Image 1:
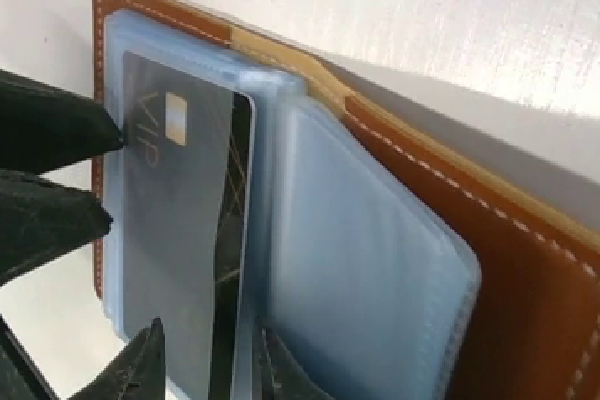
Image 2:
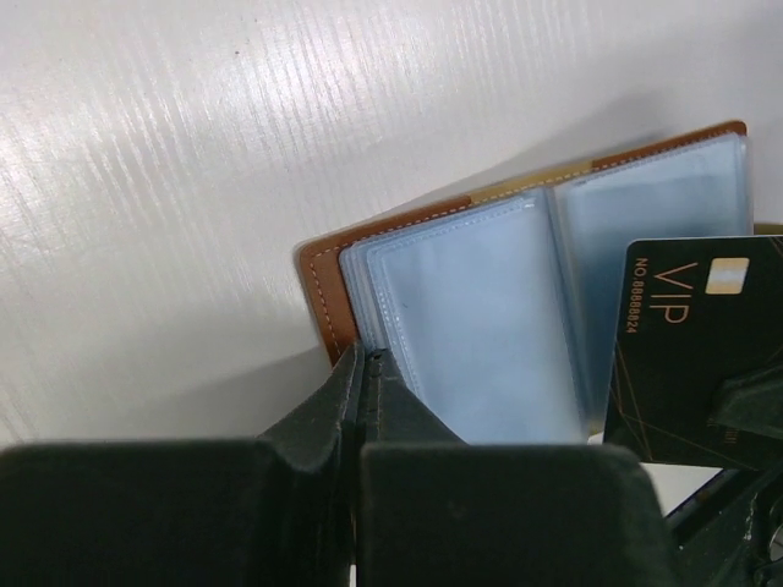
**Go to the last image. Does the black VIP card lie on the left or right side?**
Right.

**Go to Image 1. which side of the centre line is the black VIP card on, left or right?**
Left.

